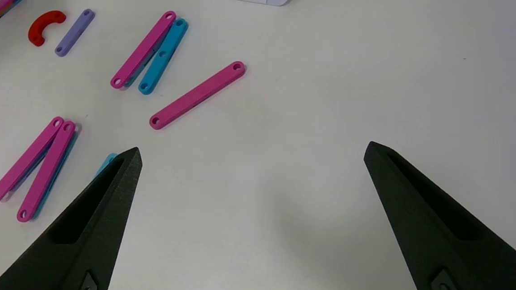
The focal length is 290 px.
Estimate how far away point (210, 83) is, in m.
0.336
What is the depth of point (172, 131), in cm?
33.5
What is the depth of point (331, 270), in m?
0.244
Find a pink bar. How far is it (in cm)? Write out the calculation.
Location: (233, 71)
Opposite edges: (151, 126), (244, 64)
Apparent span = √((244 - 151)² + (126 - 64)²) = 112 px
Real span ≈ 12.8 cm
Distance = focal length · real span / apparent span = 290 · 12.8 / 112 = 33.1 cm
